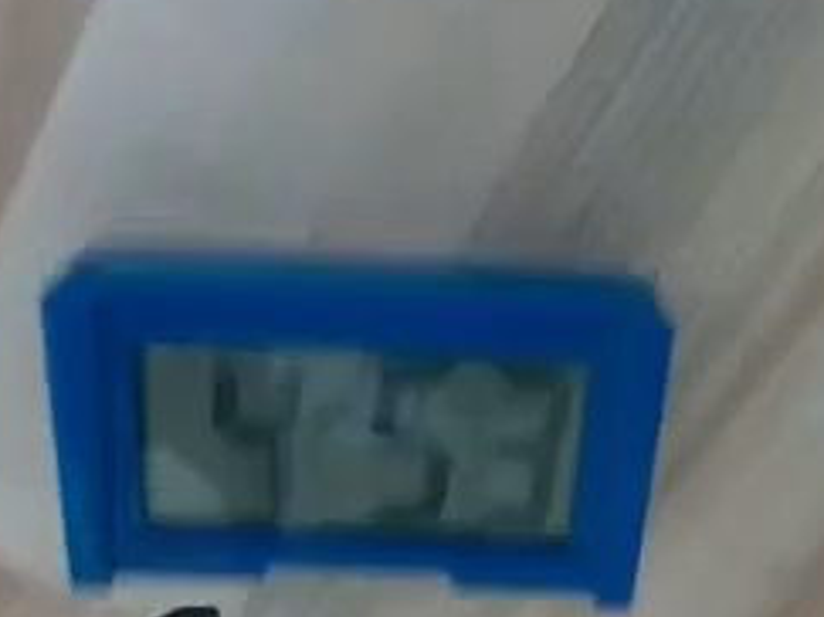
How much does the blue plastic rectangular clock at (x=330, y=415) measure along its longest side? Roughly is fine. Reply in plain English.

64 mm end to end.

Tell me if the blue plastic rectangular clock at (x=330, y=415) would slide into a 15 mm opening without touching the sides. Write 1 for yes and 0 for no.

0

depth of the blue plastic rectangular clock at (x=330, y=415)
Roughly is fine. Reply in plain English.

Somewhere near 117 mm.

